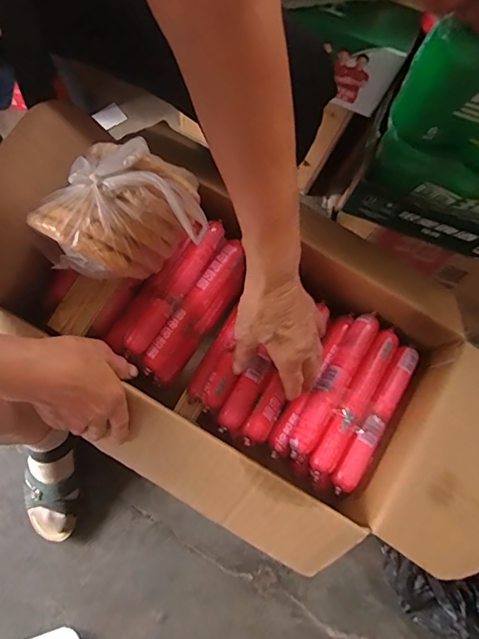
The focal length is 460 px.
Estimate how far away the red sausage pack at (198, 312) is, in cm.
49.1
